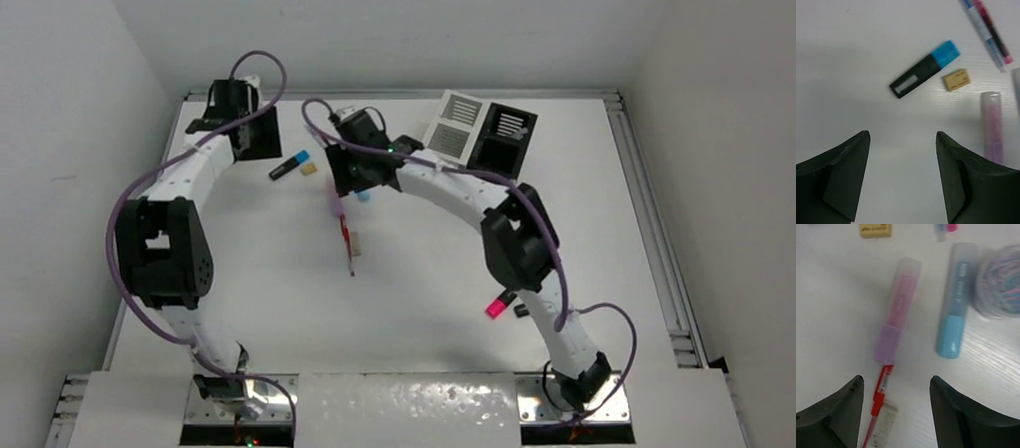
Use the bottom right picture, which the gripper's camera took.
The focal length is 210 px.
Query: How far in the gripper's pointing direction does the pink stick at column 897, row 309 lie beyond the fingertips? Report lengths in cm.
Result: around 9.6 cm
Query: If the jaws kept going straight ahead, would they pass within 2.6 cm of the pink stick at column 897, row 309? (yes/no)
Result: yes
